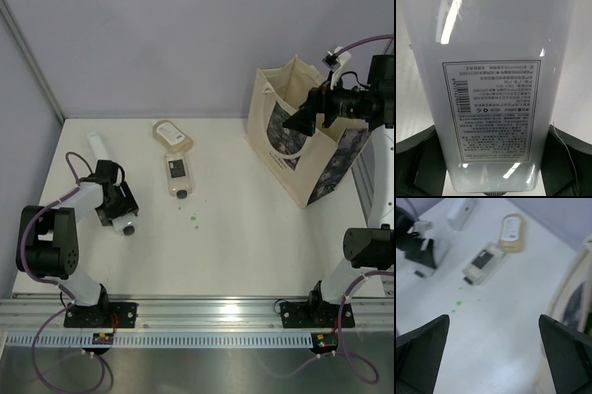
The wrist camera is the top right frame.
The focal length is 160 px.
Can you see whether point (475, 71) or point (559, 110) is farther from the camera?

point (559, 110)

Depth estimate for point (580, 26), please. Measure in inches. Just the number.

5

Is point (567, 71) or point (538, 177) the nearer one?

point (538, 177)

